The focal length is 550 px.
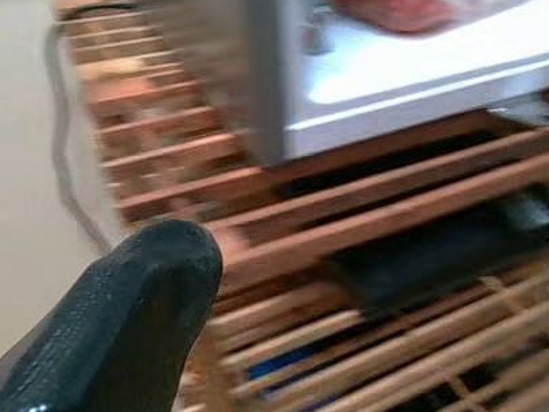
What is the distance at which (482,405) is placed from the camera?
2.230ft

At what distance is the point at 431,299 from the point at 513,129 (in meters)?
0.179

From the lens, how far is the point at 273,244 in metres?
0.302

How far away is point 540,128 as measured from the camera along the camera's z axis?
0.385 meters

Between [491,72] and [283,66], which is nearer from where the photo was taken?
[283,66]

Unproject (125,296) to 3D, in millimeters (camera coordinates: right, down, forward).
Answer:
(-19, 11, 72)

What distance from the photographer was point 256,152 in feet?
1.152

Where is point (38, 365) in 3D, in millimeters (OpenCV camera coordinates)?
(-26, 17, 63)

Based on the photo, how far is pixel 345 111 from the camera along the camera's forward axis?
353mm

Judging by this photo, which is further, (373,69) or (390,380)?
(390,380)

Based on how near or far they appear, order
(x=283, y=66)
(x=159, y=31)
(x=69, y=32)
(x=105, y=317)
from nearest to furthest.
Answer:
1. (x=105, y=317)
2. (x=283, y=66)
3. (x=159, y=31)
4. (x=69, y=32)

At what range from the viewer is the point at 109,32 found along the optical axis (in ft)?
1.884

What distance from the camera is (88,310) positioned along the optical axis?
2.73 inches

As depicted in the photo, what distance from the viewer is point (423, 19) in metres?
0.415

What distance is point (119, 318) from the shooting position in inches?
2.71

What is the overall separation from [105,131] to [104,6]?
286 mm

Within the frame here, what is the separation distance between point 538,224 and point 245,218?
0.354 metres

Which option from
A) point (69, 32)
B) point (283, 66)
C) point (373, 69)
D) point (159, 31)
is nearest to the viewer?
point (283, 66)

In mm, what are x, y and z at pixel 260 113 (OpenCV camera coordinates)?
(-8, -55, 328)

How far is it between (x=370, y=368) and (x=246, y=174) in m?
0.207

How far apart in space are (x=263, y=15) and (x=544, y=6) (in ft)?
1.012

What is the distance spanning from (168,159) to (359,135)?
0.421 feet

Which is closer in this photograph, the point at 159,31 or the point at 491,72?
the point at 491,72
